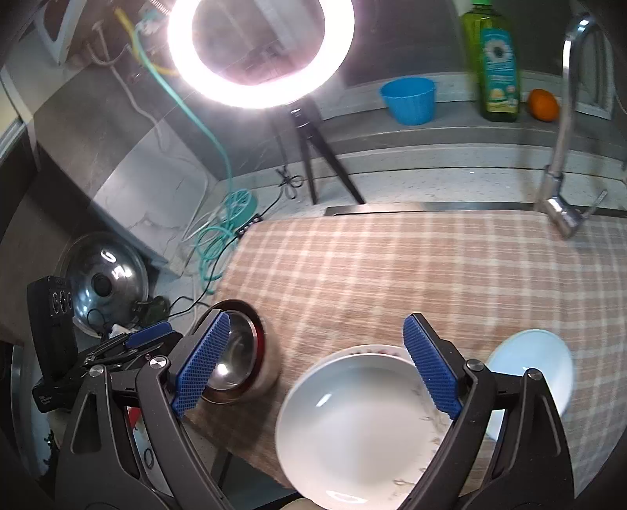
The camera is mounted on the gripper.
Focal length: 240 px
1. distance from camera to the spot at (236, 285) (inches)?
The spot at (236, 285) sits about 16.6 inches away.
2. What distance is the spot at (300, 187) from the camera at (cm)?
It's roughly 55.9 centimetres from the lens.
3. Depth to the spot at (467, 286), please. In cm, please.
24.9 centimetres or so.
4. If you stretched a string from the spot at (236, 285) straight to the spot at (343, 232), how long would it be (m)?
roughly 0.213 metres
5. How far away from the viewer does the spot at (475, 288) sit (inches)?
I'd estimate 9.6 inches.
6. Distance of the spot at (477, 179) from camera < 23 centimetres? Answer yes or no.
no
